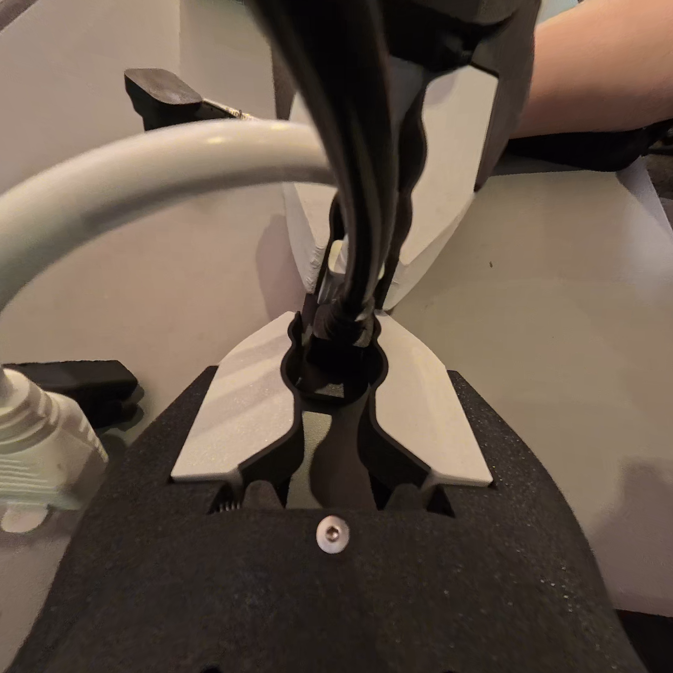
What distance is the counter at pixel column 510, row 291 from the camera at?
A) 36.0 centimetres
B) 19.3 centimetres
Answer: B) 19.3 centimetres
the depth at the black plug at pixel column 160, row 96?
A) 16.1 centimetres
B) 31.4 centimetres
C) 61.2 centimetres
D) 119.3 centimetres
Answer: A) 16.1 centimetres
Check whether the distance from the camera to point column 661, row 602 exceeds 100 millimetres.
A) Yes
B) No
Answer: A) Yes
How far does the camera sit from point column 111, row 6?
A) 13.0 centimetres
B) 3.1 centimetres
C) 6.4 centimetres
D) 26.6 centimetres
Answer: D) 26.6 centimetres
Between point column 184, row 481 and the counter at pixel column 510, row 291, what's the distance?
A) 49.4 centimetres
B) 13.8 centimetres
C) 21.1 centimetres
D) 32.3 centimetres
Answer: C) 21.1 centimetres
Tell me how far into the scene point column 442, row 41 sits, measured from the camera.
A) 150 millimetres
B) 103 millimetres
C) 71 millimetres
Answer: B) 103 millimetres
